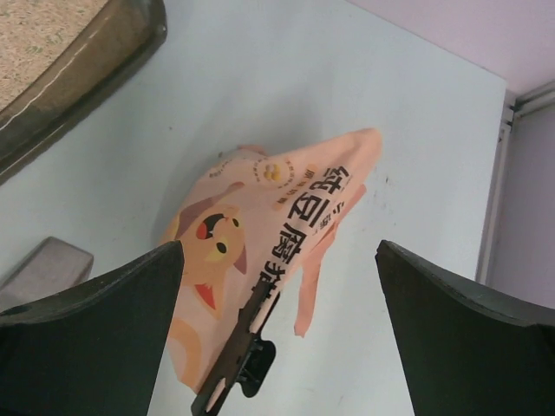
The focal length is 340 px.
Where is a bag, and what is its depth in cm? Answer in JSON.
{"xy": [261, 217], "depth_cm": 27.5}
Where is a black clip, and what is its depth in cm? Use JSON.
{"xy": [244, 363], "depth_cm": 21.9}
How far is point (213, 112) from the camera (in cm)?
41.9
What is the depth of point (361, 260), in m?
0.447
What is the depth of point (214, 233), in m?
0.296
